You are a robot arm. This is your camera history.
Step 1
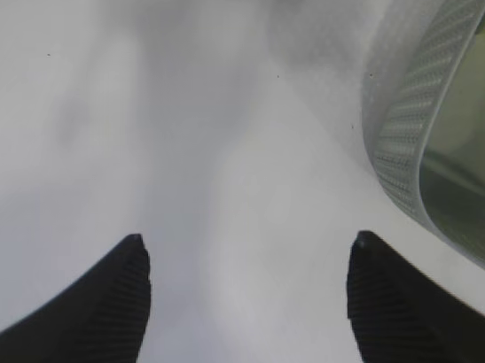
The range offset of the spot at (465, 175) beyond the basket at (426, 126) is 3.8 inches.
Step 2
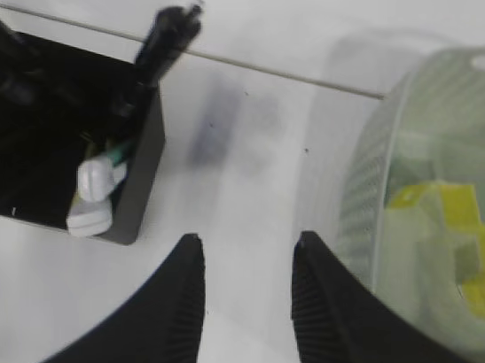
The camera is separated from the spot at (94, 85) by 7.7 inches.
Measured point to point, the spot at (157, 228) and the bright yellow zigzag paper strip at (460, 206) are 7.5 inches apart.
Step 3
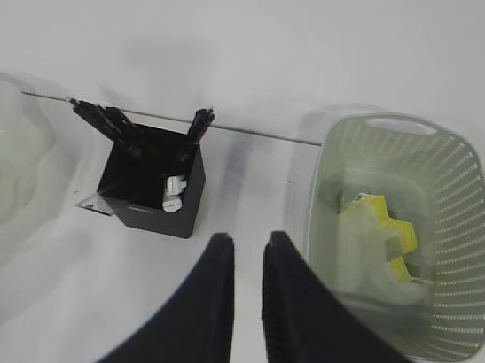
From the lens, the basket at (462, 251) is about 16.4 inches away.
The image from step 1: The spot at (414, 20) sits 10.9 inches from the camera.
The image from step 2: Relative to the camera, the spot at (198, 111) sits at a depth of 11.5 inches.
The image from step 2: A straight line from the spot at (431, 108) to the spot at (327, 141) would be 2.7 inches long.
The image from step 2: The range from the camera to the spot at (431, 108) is 11.0 inches.
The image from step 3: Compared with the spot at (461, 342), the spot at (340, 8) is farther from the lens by 8.0 inches.
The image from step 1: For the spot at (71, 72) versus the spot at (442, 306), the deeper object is the spot at (71, 72).
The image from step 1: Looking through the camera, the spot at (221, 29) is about 10.6 inches away.
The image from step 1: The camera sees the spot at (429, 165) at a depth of 11.1 inches.
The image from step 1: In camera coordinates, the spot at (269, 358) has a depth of 11.6 inches.
